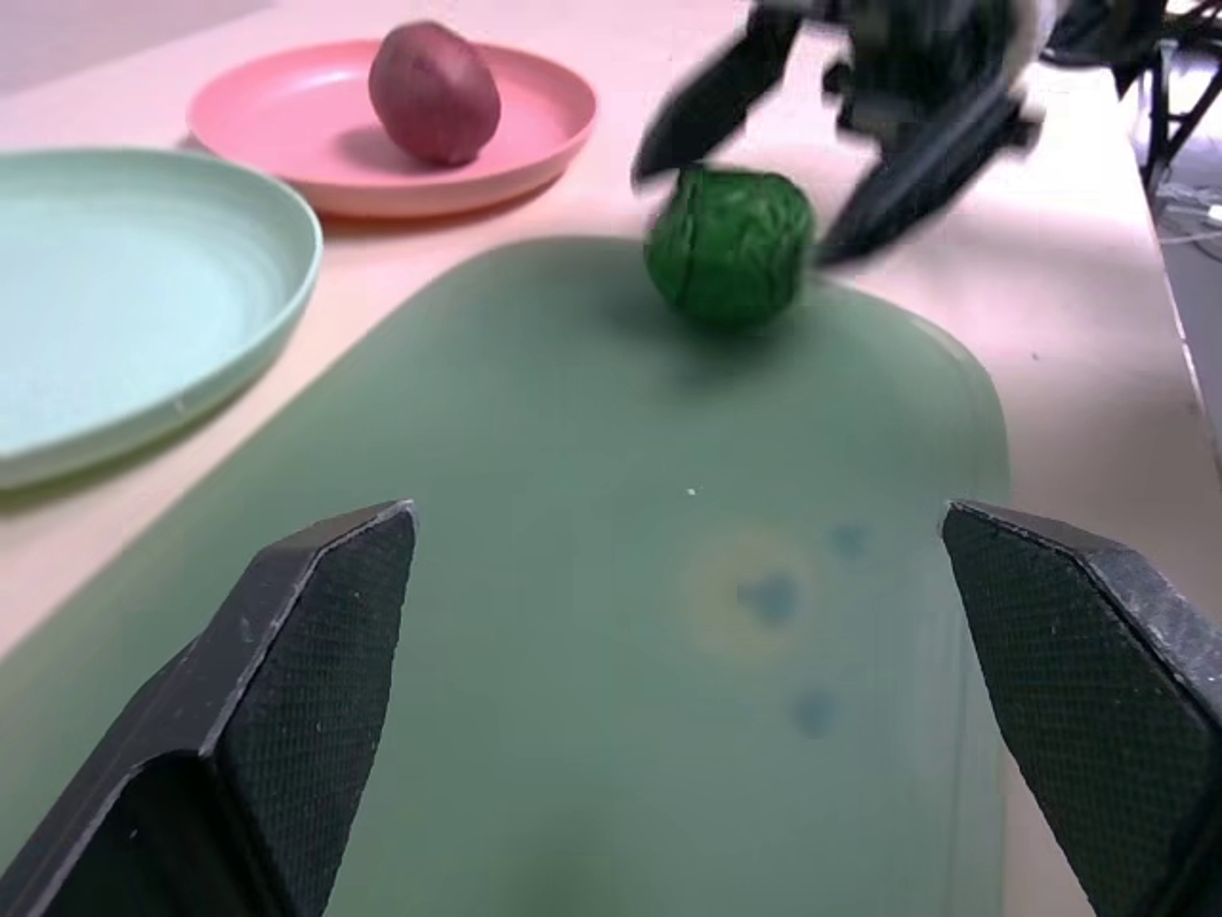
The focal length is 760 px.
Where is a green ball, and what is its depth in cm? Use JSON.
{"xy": [728, 247], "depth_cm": 23.8}
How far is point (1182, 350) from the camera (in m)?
0.28
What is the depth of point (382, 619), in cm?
9.0
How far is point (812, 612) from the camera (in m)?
0.19
